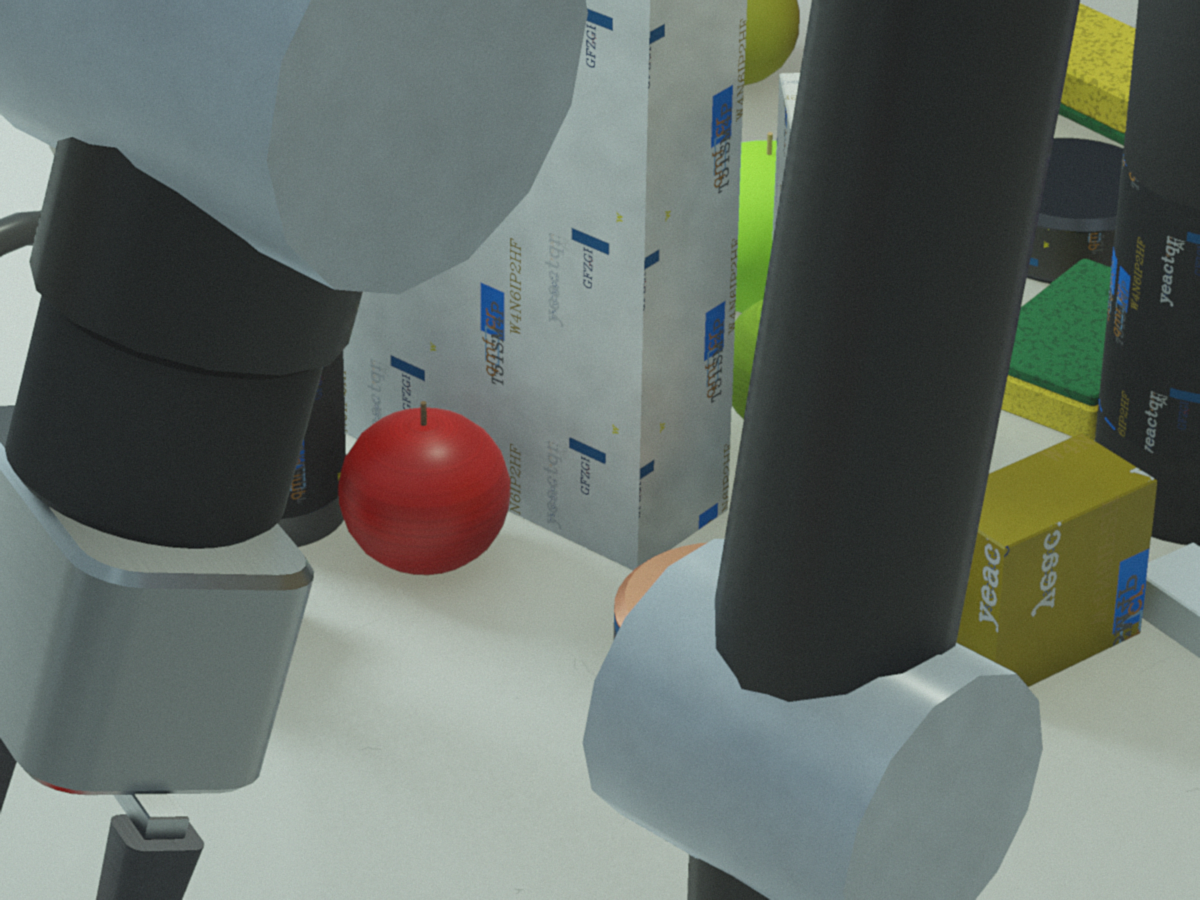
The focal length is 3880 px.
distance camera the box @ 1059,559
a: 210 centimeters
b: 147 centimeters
b

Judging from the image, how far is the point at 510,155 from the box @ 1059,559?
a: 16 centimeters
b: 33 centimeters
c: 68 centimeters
c

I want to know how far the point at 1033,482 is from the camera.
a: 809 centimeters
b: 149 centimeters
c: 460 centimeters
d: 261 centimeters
b

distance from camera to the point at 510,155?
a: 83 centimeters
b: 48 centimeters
a

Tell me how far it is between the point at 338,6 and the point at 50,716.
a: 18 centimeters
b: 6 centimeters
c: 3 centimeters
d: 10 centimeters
a

